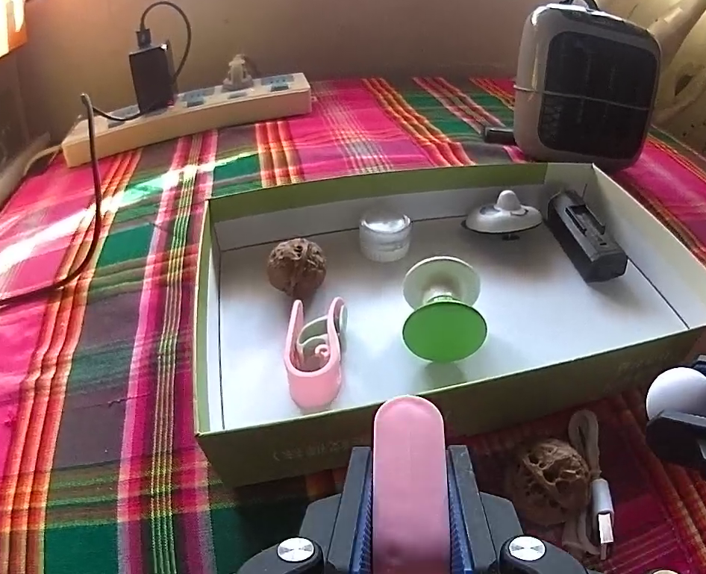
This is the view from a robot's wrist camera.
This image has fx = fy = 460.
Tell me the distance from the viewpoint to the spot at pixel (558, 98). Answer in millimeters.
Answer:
300 mm
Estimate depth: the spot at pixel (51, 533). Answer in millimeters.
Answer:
133 mm
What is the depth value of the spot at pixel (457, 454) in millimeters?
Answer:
105 mm
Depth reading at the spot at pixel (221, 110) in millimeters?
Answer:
401 mm
